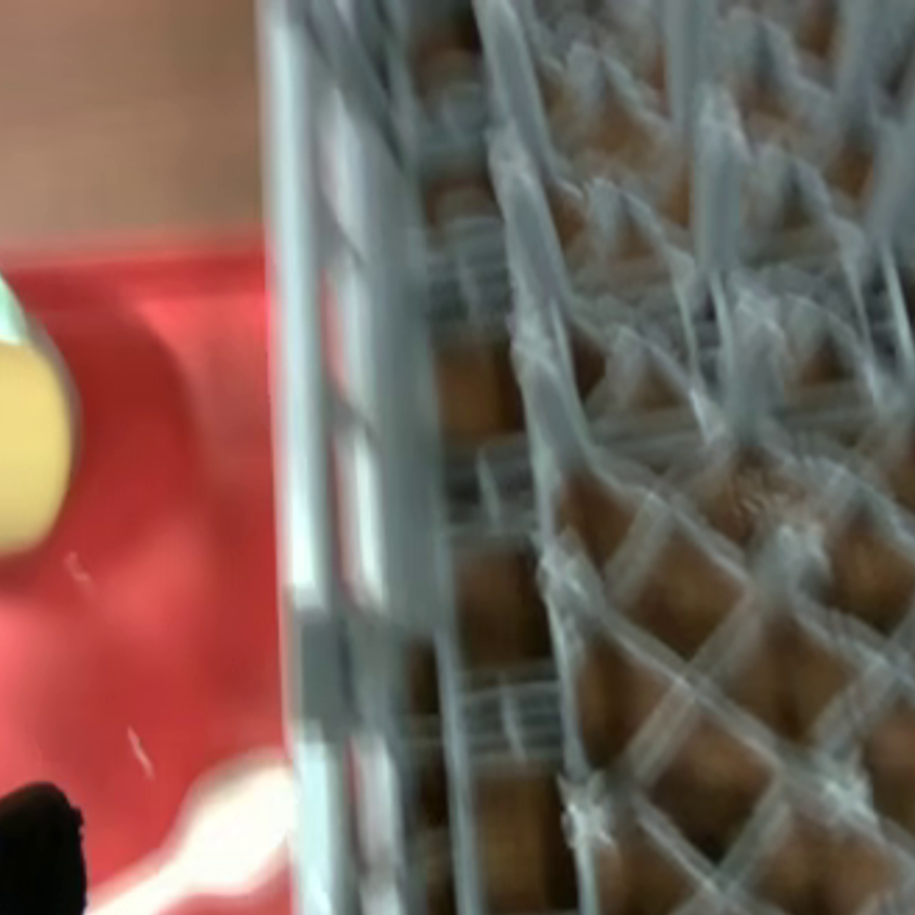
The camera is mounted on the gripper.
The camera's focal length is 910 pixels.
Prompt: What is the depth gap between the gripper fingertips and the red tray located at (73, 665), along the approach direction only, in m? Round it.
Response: roughly 0.20 meters

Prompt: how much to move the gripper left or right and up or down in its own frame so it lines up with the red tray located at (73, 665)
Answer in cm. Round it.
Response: 16 centimeters left and 12 centimeters down

